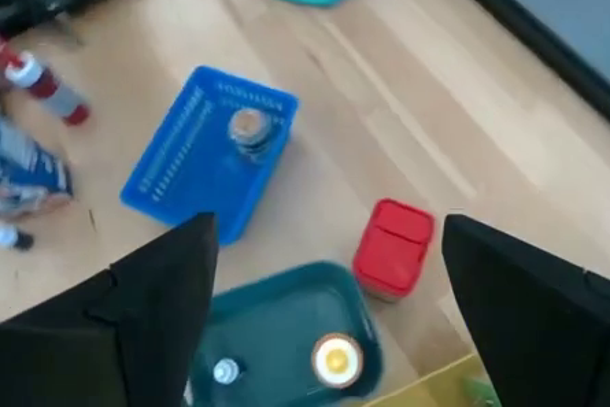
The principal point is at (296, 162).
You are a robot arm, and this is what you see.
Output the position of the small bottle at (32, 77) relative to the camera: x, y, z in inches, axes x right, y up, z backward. (-9.9, 3.1, -16.7)
